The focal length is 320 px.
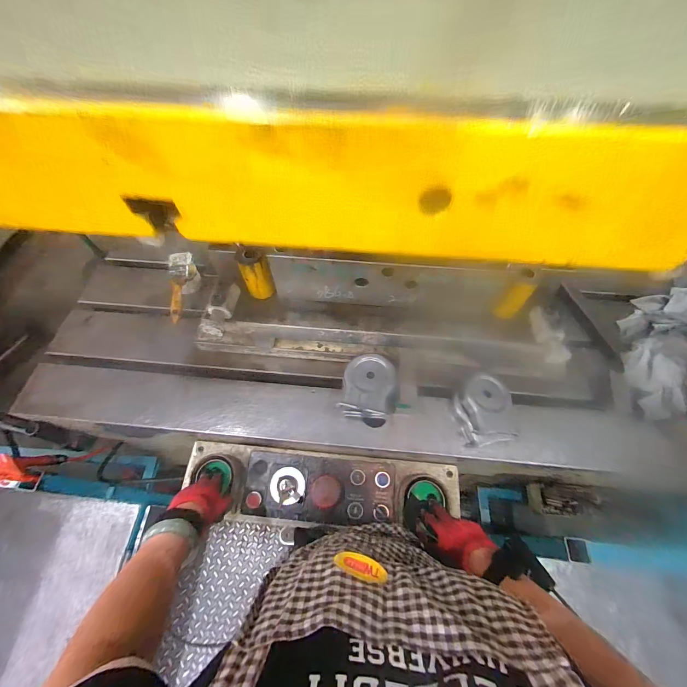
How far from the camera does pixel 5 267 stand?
1.81 meters

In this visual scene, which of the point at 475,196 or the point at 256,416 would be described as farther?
the point at 256,416

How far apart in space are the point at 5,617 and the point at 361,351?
3.649 feet

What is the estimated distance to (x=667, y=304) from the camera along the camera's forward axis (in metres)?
0.76

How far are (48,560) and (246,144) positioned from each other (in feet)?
4.03

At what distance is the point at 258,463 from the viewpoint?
2.164 feet

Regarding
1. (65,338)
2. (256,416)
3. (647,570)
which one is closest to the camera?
(256,416)

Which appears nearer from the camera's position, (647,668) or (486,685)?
(486,685)

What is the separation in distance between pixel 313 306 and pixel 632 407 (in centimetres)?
68.2

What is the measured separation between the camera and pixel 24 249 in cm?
184.4

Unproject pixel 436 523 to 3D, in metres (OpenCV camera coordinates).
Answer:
(0.157, 0.302, 0.530)

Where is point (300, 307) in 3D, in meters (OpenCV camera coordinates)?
(-0.082, -0.069, 0.602)

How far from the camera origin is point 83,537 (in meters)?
0.89

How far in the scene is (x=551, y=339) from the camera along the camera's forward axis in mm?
559

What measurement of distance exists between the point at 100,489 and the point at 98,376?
30.7 cm

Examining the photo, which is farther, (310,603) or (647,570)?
(647,570)

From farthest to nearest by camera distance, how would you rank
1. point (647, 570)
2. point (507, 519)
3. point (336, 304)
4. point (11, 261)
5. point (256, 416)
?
point (11, 261) > point (507, 519) > point (647, 570) > point (256, 416) > point (336, 304)

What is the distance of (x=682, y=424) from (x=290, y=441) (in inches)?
31.29

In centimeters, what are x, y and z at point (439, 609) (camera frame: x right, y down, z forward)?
(7.4, 20.4, 24.2)

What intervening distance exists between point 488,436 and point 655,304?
0.59m

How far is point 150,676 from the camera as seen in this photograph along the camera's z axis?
24.6cm

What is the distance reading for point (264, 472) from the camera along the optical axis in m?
0.65

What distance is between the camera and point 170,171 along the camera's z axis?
0.720ft
